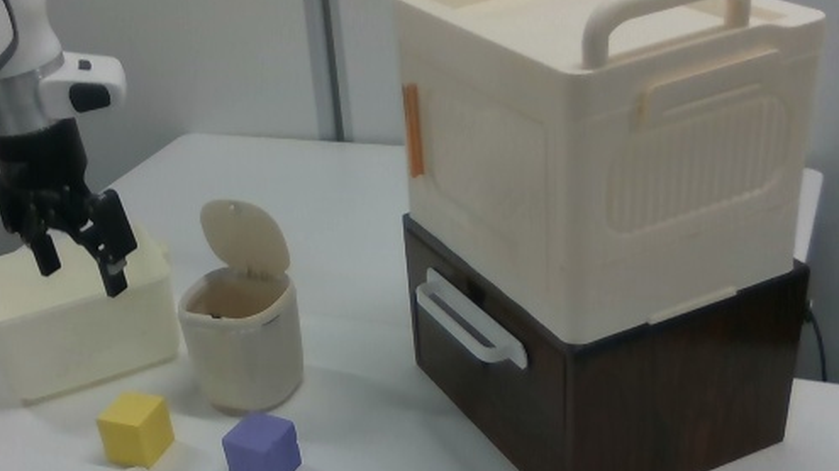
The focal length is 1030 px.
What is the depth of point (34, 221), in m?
0.940
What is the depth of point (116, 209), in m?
0.897
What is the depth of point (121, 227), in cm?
90.4
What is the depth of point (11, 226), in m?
0.979
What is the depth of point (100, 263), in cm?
92.9
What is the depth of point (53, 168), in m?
0.876
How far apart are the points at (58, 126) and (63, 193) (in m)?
0.058
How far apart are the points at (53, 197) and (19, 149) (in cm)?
6.1
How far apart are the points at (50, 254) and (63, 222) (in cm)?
9.1
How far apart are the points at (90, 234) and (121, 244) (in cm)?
3.1
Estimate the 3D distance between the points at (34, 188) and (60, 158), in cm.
3.5
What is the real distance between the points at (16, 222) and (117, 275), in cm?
12.3
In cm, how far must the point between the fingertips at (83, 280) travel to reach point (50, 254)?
4.7
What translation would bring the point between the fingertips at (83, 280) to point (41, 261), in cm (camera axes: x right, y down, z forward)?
-4.2, -1.9, 0.8
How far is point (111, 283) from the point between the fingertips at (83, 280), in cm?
5.2
